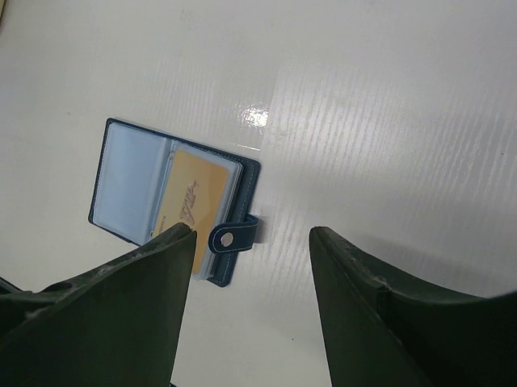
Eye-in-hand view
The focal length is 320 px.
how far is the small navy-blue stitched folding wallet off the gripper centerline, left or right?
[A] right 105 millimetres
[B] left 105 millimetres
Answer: B
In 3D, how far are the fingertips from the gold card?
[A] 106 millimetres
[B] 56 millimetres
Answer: A
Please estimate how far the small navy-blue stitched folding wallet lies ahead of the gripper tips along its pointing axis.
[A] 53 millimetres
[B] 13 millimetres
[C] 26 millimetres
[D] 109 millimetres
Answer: D
